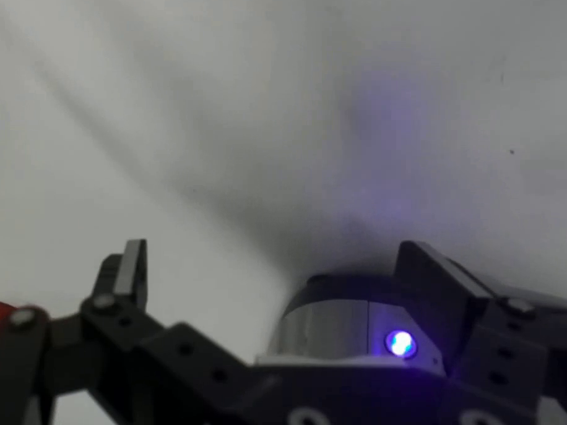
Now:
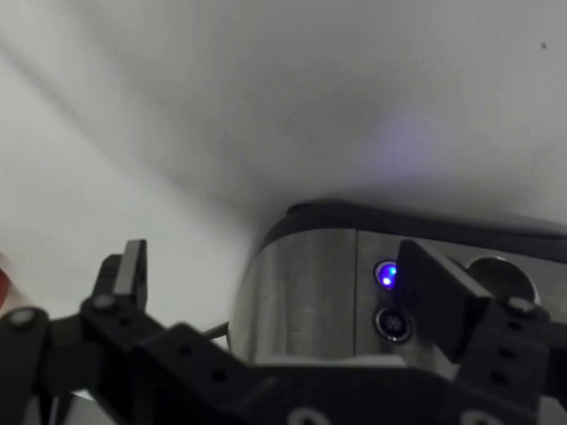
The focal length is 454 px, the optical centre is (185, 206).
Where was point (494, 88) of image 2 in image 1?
[478, 180]
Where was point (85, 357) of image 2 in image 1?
on the gripper
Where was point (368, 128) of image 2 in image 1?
[373, 211]
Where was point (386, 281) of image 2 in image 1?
[395, 349]
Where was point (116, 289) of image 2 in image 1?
on the gripper
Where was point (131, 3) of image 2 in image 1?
[169, 114]
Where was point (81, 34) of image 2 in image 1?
[128, 136]
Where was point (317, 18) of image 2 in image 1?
[320, 125]
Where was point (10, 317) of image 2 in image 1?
on the gripper
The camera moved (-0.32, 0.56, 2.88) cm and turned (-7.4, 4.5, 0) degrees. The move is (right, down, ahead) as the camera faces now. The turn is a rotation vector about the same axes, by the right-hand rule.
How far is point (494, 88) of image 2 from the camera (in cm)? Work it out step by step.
Match in image 1: (478, 180)
Lens distortion: small
Without the rotation = (478, 180) rotated by (7.4, -4.5, 0) degrees = (434, 123)
Disparity in x = 434 - 494 = -60 px
Pixels from centre = 434 - 185 = 249 px
Depth = (focal length * move right - pixels from centre * move ahead) / disparity = (454 * (-0.32) - 249 * 2.88) / (-60) = (-145.28 - 717.12) / (-60) = -862.4 / (-60) = 14.4 cm
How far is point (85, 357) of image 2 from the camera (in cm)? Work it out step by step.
Match in image 1: it moves with the camera, so can't triangulate
Depth by eye: about 11.2 cm
